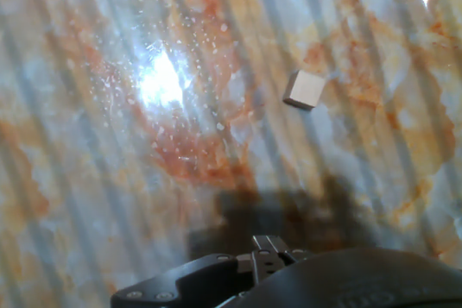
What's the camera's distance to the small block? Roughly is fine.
Roughly 397 mm from the viewpoint.
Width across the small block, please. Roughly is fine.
Around 33 mm, I'd say.
